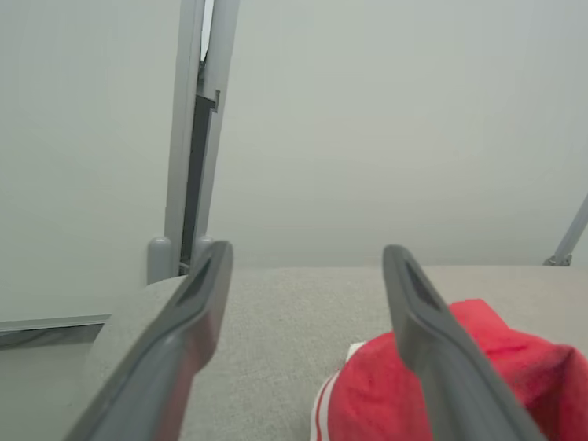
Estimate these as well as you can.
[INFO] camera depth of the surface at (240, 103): 62.5 centimeters
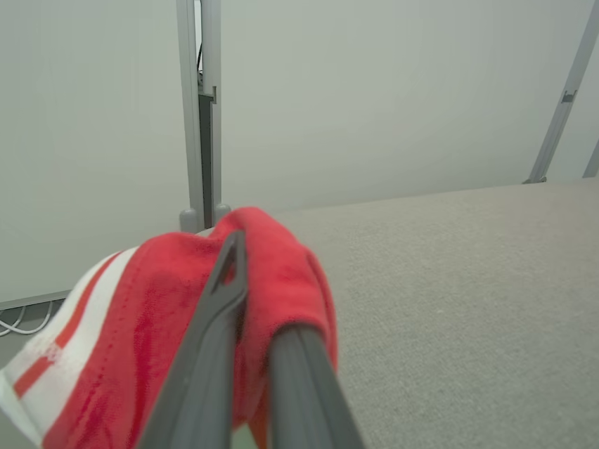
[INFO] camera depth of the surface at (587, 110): 110.0 centimeters
